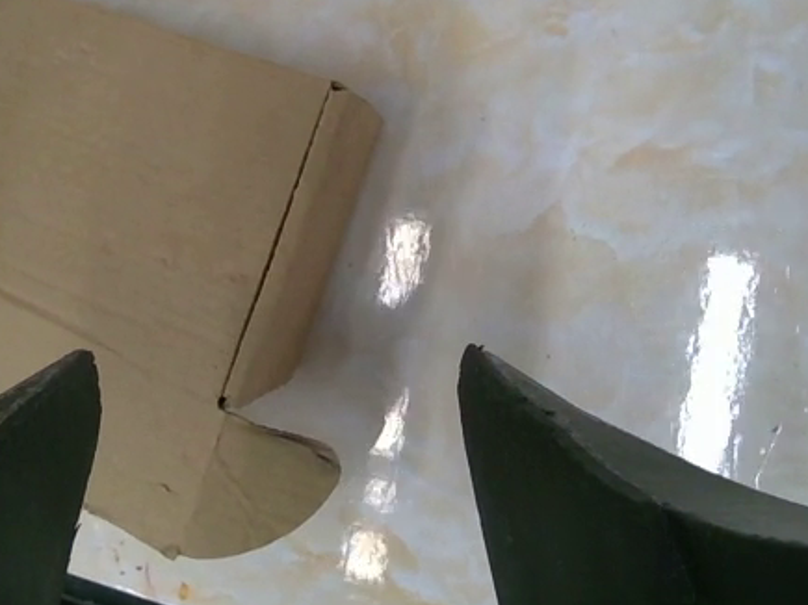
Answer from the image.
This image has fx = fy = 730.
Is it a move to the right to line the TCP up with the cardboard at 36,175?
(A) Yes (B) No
B
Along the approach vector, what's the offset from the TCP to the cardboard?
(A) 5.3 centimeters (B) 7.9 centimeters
B
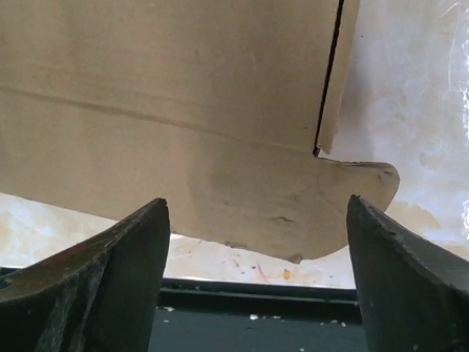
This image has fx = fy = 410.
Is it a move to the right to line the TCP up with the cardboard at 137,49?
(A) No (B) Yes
A
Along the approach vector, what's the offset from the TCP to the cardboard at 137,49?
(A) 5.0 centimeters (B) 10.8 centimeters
A
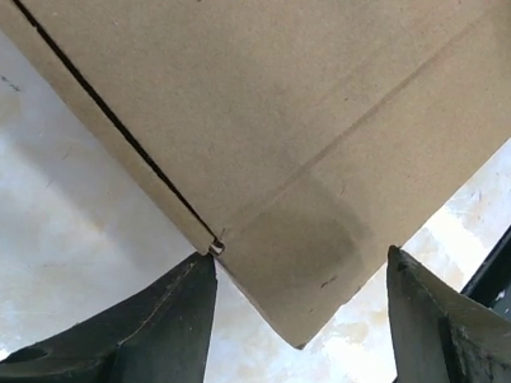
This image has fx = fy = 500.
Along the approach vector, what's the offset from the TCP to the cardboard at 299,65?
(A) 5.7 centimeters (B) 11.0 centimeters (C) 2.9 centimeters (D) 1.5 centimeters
C
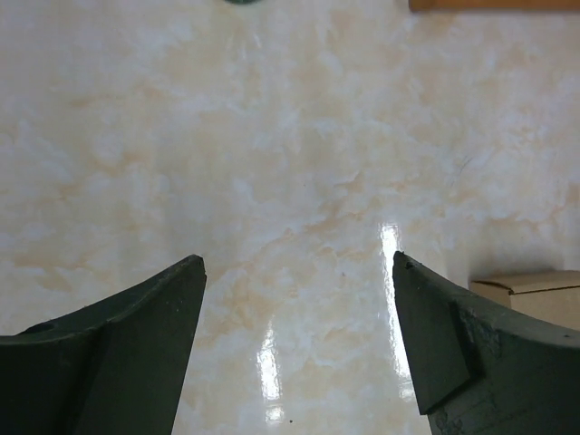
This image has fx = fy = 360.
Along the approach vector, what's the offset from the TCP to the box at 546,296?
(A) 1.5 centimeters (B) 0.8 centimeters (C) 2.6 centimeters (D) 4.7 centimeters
D
